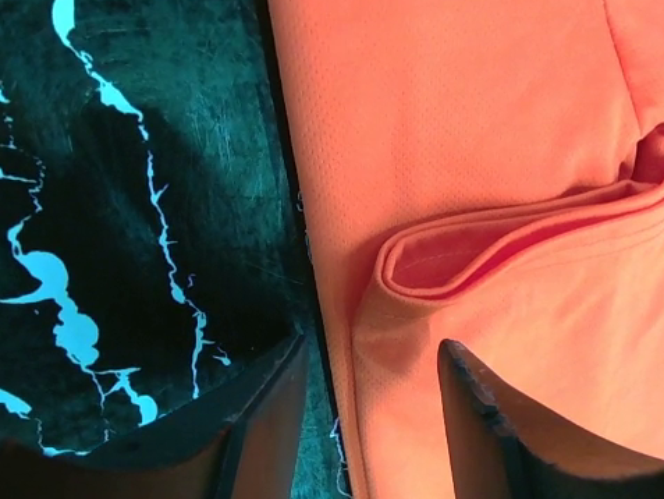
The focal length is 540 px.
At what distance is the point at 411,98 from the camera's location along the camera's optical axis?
5.44 inches

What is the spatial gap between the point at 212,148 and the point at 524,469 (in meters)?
0.094

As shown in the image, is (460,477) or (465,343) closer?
(460,477)

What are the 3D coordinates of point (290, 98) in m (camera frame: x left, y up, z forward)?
(0.009, 0.034, 0.128)

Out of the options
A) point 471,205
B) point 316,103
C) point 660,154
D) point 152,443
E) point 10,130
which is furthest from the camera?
point 660,154

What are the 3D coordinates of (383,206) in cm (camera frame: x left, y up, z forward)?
(-1.4, 1.1, 14.3)

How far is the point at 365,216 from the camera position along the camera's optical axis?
0.141 metres

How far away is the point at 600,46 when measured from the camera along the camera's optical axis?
0.160m

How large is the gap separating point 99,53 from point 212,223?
1.62 inches

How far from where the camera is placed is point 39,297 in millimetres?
117

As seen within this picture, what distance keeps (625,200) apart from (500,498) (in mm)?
128

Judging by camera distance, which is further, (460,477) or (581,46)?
(581,46)

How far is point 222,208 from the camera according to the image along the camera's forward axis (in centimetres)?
13.1

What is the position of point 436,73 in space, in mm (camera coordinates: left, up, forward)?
(-27, 45, 140)

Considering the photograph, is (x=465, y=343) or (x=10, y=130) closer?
(x=10, y=130)

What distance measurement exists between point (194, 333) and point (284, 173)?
45 mm

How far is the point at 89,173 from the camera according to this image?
4.56 inches

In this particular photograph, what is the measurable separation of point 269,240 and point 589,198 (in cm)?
10.4

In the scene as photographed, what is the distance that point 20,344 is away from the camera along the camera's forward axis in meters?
0.118

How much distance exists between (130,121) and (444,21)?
3.10 inches

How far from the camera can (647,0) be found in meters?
0.159

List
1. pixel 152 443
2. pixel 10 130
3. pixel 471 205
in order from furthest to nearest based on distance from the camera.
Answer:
1. pixel 471 205
2. pixel 10 130
3. pixel 152 443

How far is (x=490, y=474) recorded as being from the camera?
8.5cm
